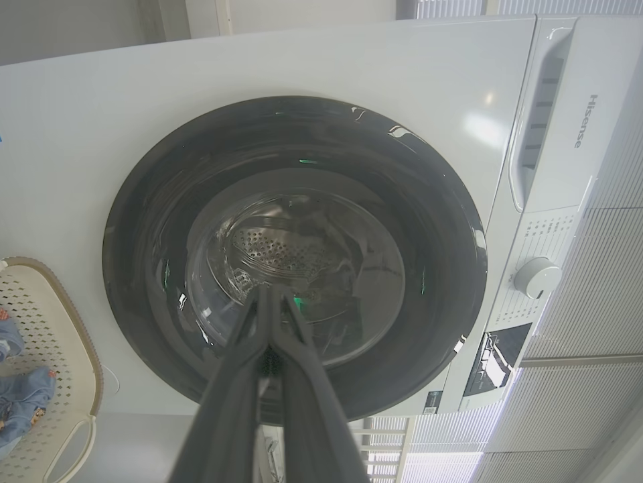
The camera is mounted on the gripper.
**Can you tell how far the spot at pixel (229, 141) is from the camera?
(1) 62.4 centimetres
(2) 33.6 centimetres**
(2)

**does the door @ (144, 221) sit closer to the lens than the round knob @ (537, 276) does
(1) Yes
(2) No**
(1)

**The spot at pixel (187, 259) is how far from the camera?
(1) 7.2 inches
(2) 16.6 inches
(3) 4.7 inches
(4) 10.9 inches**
(2)

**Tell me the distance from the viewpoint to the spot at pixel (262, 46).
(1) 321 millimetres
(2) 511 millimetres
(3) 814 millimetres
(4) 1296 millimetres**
(1)

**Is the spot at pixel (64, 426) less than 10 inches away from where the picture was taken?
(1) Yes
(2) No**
(2)

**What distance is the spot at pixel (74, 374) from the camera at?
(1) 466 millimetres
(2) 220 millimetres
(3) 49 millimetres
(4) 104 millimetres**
(1)

